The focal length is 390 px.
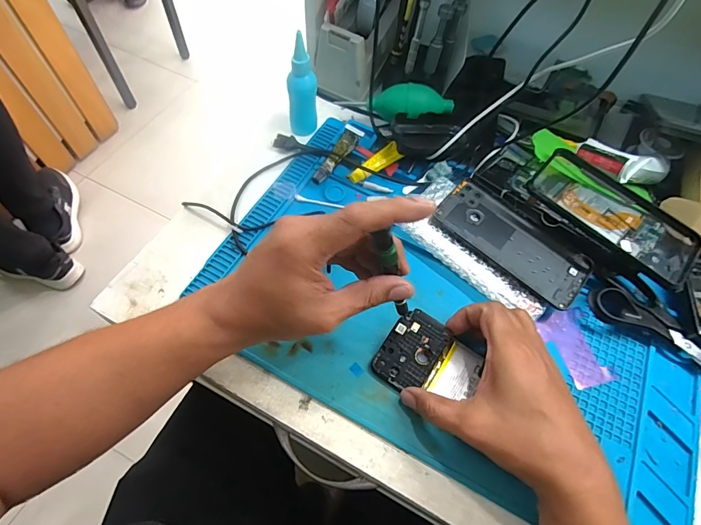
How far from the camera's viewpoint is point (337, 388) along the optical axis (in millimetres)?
352

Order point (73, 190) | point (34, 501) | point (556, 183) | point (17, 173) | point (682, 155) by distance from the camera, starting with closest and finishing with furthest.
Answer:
point (556, 183), point (682, 155), point (34, 501), point (17, 173), point (73, 190)

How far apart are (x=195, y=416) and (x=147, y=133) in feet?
4.441

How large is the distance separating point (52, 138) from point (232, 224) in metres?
1.239

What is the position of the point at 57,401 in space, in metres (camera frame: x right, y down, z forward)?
(-0.202, 0.096, 0.270)

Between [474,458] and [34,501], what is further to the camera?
[34,501]

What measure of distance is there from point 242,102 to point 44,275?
115.2 centimetres

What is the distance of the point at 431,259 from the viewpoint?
16.31 inches

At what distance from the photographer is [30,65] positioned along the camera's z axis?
110.3cm

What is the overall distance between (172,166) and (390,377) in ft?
5.356

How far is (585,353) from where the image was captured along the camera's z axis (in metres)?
0.382

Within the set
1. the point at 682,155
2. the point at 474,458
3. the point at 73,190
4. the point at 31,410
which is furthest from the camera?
the point at 73,190

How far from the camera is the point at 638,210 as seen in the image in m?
0.414

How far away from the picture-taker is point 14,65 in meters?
1.056

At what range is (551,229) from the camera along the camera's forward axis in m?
0.424

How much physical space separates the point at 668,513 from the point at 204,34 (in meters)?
2.123

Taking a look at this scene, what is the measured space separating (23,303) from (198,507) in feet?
3.681

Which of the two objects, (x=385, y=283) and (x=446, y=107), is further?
(x=446, y=107)

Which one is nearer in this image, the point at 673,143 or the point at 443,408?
the point at 443,408

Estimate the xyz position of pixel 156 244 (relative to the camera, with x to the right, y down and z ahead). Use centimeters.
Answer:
(-20.7, -1.9, 41.7)

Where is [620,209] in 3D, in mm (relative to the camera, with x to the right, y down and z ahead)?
(286, -56, 415)

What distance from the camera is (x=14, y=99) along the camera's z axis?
108.8 cm

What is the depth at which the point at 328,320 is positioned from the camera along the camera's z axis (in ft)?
0.902
